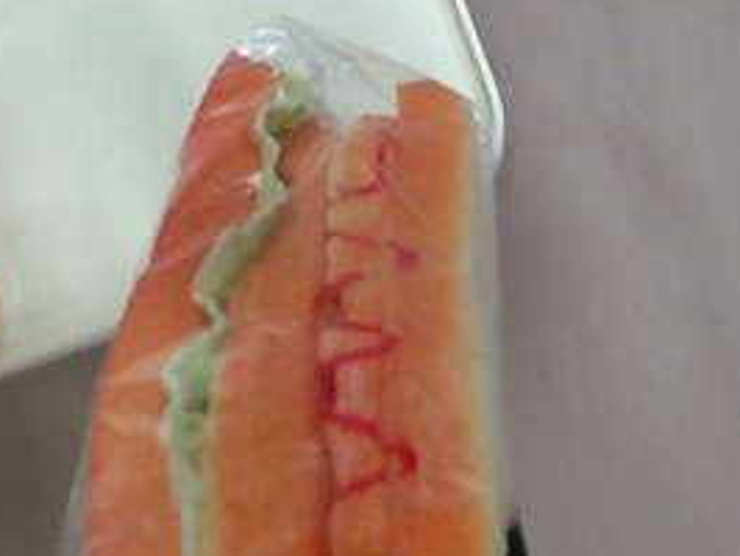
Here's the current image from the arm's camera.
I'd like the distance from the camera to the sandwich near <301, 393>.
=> 13.6 cm.
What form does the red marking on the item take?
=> A wavy zigzag line
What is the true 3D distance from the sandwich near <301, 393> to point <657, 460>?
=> roughly 30.1 cm
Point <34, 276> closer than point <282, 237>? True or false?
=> False.
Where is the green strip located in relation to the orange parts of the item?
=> The green strip is between two of the orange parts.
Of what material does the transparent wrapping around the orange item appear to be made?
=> The wrapping appears to be made of thin, clear plastic film.
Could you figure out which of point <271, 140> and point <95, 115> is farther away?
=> I'd go with point <95, 115>.
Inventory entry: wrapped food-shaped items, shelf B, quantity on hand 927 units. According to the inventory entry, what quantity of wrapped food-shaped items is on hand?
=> 927 units
